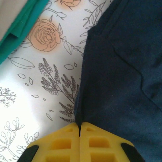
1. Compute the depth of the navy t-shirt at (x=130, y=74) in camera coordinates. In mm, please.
roughly 117 mm
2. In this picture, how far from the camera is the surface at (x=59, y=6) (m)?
roughly 0.111 m
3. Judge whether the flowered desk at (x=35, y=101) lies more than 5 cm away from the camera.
yes
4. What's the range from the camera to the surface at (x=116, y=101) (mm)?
roughly 117 mm
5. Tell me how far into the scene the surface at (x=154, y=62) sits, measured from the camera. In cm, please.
roughly 11.9 cm
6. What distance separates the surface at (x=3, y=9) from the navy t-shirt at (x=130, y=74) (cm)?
roughly 10.5 cm
